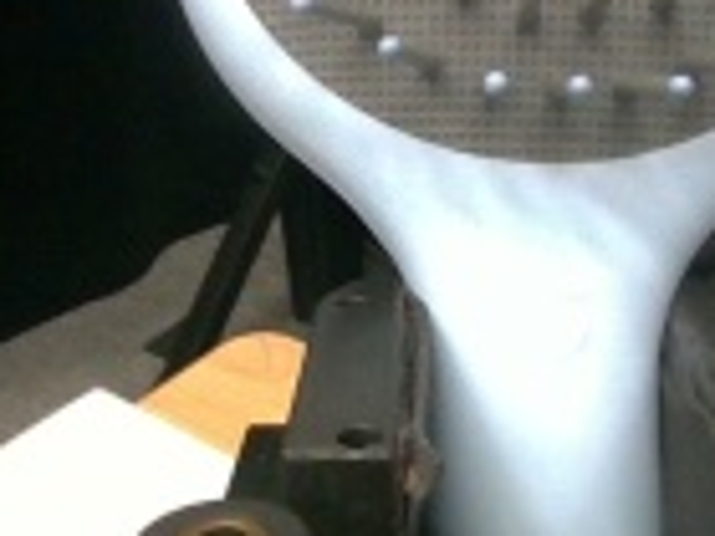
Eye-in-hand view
Input: Taking the spot at (191, 436) as the closer one, how much farther is the spot at (84, 99)? Give it in cm. Write numbers in words.
Output: ninety-one centimetres
Input: Camera-to-handle at pixel (533, 467) range? Give it in cm. Write numbers in words.
Output: nine centimetres
Input: Of the spot at (360, 94) and the spot at (84, 53), which is a longer way from the camera?
Output: the spot at (84, 53)
